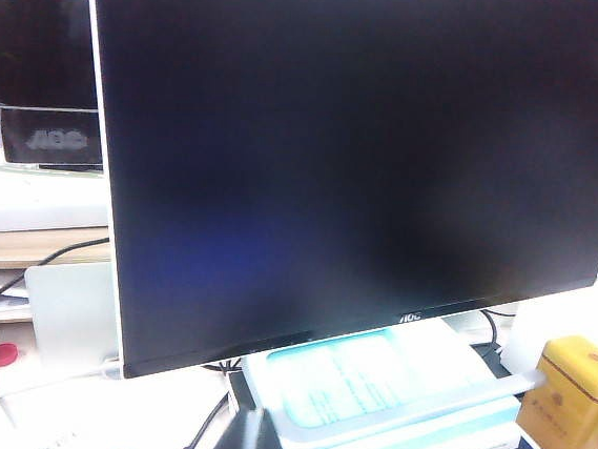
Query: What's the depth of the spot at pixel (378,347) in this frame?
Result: 22.1 inches
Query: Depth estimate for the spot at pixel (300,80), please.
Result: 12.7 inches
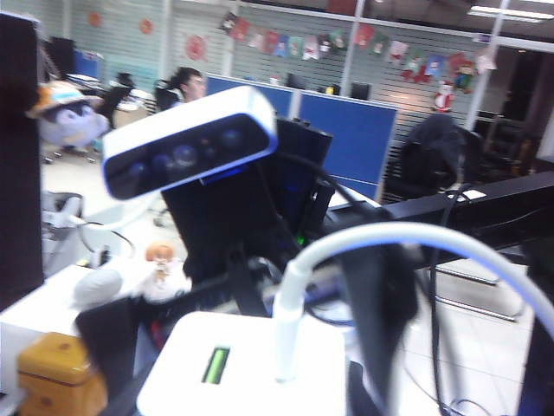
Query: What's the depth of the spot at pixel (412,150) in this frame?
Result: 130.2 inches
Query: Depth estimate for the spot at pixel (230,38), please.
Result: 175.3 inches
